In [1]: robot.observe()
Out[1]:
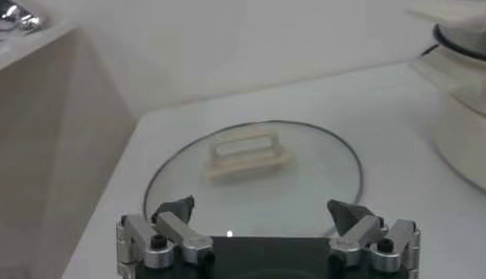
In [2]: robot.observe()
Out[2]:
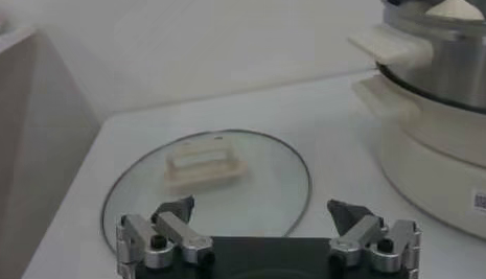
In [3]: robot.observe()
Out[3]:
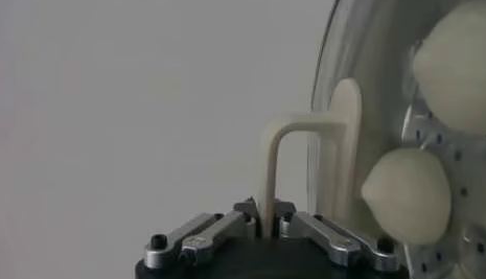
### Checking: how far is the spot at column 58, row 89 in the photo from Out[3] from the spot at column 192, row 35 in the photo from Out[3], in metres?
0.207

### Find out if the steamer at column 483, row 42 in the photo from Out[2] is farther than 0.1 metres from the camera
yep

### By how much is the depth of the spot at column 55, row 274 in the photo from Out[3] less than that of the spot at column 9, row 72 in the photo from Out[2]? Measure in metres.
0.123

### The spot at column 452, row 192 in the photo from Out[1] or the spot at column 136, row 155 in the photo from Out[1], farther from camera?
spot at column 136, row 155 in the photo from Out[1]

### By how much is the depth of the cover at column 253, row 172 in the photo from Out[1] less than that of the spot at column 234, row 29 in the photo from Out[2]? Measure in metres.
0.193

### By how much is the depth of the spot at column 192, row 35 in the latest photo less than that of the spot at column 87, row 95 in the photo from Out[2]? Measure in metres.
0.207

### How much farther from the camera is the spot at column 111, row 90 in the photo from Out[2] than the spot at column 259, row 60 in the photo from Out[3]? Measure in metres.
0.195

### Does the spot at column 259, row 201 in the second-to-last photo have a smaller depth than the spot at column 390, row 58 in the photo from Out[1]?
yep

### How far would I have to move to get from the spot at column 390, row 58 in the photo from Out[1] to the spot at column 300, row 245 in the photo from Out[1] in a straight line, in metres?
0.618

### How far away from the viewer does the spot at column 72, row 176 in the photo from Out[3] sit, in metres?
0.513

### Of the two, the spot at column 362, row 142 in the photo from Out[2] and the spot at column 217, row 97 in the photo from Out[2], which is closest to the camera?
spot at column 362, row 142 in the photo from Out[2]

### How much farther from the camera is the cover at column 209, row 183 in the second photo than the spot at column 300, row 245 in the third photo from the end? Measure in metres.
0.320

